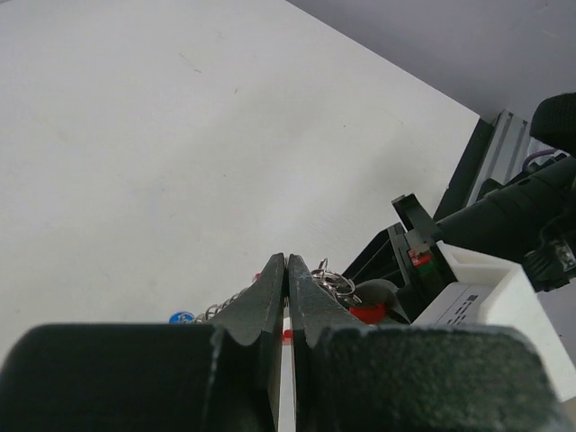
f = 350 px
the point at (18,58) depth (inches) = 18.6
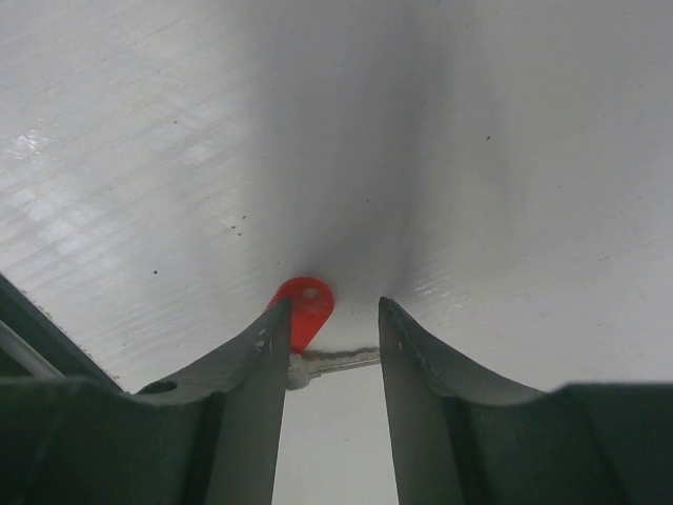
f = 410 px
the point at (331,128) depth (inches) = 4.7
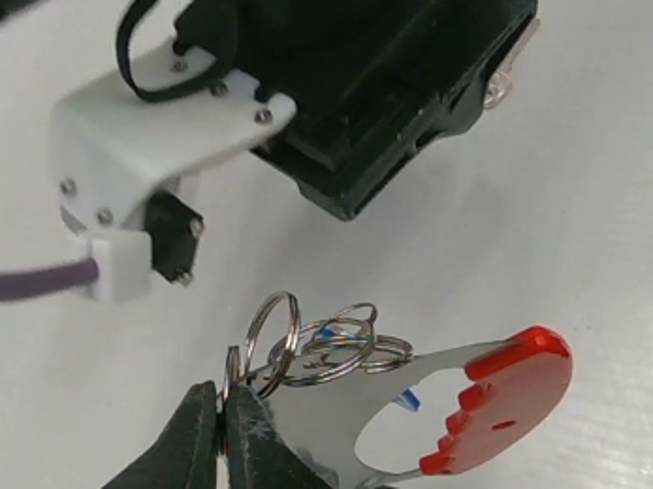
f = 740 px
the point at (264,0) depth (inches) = 8.5
